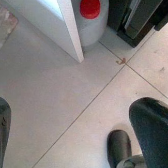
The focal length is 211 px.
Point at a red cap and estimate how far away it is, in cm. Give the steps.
Location: (90, 13)
Edges: (79, 7), (100, 7)
Apparent size = 100 − 79 = 21 px
Actual size ≈ 4.2 cm
Distance = focal length × actual size ÷ apparent size = 211 × 4.2 ÷ 21 = 42.2 cm
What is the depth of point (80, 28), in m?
0.455
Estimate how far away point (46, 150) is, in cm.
67.1
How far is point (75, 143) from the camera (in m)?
0.657
